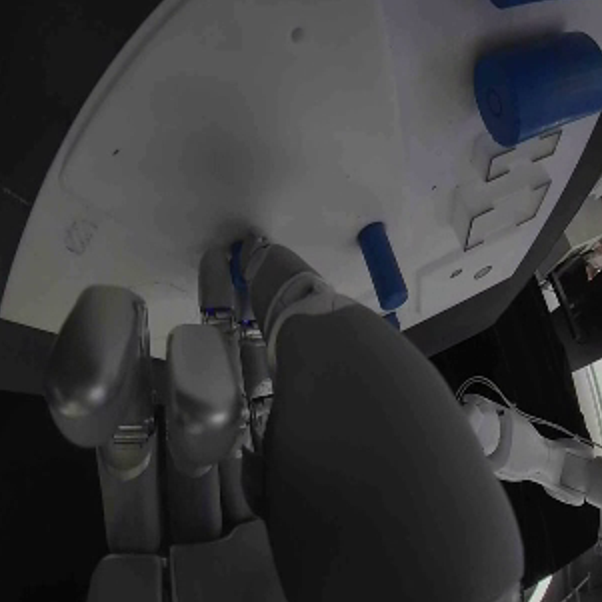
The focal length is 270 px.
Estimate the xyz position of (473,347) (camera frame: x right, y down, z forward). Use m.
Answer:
(0.877, 0.162, 1.190)

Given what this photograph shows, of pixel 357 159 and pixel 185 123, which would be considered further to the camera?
pixel 357 159

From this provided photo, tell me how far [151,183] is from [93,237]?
1.88 inches

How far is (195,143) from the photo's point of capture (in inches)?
3.10

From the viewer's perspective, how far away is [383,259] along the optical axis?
13.3cm

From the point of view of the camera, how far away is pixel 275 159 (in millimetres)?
94

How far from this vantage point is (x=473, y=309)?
0.40m

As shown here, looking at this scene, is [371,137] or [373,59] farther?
[371,137]

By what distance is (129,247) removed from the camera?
115mm

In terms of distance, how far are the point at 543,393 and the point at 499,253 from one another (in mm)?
1324

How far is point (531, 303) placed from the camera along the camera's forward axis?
1.13m

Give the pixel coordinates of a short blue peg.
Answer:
(379, 267)

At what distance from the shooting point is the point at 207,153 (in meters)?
0.08

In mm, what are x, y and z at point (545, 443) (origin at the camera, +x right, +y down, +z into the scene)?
(494, 207, 368)

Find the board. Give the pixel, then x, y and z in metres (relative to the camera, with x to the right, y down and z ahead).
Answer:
(235,77), at (-0.019, -0.052, 0.068)

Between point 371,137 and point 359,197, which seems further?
point 359,197

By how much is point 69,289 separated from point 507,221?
0.28 m

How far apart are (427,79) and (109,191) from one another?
0.12 m

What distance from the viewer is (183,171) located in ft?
0.28
